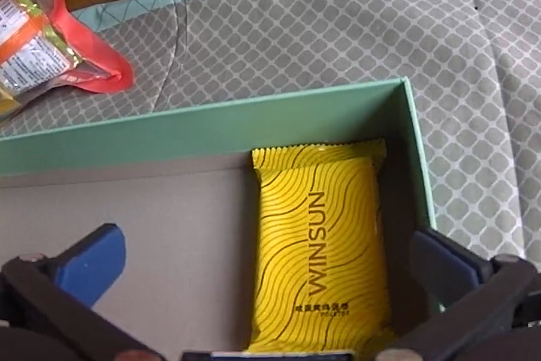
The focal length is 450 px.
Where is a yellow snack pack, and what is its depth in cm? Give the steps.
Pixel: (321, 264)
Edge pixels: (259, 245), (381, 246)
Apparent span = √((381 − 259)² + (246 − 245)²) = 122 px
True span ≈ 5.6 cm
Depth = focal length × true span / apparent span = 450 × 5.6 / 122 = 20.7 cm
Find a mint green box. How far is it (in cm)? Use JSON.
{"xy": [175, 177], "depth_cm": 26.7}
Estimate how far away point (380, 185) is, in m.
0.215
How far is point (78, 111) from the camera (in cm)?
33.4
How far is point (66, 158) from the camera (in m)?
0.266
